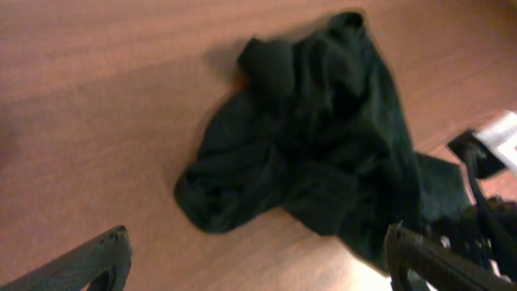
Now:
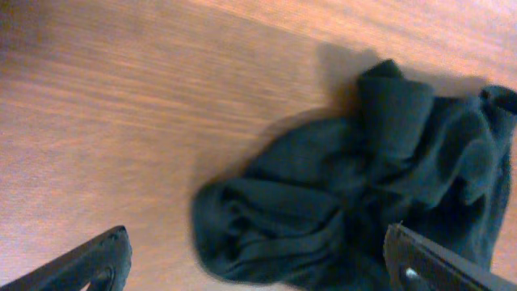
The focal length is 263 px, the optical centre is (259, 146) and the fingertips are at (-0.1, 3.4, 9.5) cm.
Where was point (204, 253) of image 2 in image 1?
[201, 224]
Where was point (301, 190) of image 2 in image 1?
[240, 149]
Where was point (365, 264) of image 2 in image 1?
[313, 167]
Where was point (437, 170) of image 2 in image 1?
[315, 85]
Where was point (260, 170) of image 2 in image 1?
[207, 152]
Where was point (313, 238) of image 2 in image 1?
[264, 172]
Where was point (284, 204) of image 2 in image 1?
[233, 163]
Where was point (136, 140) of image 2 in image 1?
[116, 179]
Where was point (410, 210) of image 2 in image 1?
[321, 119]
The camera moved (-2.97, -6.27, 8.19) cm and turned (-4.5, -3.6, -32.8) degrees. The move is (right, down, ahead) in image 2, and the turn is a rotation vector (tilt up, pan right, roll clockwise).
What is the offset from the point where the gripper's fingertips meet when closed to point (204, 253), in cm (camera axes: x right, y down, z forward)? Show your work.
Match in image 1: (201, 224)
Lens distortion: small
Corrected for the turn = (201, 224) rotated by (4.5, 3.6, 32.8) degrees = (192, 164)
Parallax in y = 164 - 253 = -89 px
Pixels from centre = 164 - 146 = 18 px
Depth = (focal length * move down - pixels from centre * move ahead) / parallax = (263 * (-6.27) - 18 * 8.19) / (-89) = (-1649.01 - 147.42) / (-89) = -1796.43 / (-89) = 20.2 cm
Right of the camera = (x - centre x) * depth / focal length = (204 - 259) * 20.2 / 263 = -4.2 cm
Down from the camera = (y - centre y) * depth / focal length = (253 - 146) * 20.2 / 263 = 8.2 cm
Offset = (right, down, depth) - fingertips = (-4.2, 8.2, 20.2) - (-0.1, 3.4, 9.5) = (-4.1, 4.8, 10.7) cm
Between the fingers? no
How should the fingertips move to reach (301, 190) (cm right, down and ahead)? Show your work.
Match in image 1: (240, 149)
Lens distortion: small
Corrected for the turn = (240, 149) rotated by (4.5, 3.6, 32.8) degrees = (263, 123)
Parallax in y = 123 - 190 = -67 px
Pixels from centre = 123 - 146 = -23 px
Depth = (focal length * move down - pixels from centre * move ahead) / parallax = (263 * (-6.27) - (-23) * 8.19) / (-67) = (-1649.01 - (-188.37)) / (-67) = -1460.64 / (-67) = 21.8 cm
Right of the camera = (x - centre x) * depth / focal length = (301 - 259) * 21.8 / 263 = 3.5 cm
Down from the camera = (y - centre y) * depth / focal length = (190 - 146) * 21.8 / 263 = 3.6 cm
Offset = (right, down, depth) - fingertips = (3.5, 3.6, 21.8) - (-0.1, 3.4, 9.5) = (3.6, 0.2, 12.3) cm
Between the fingers? no
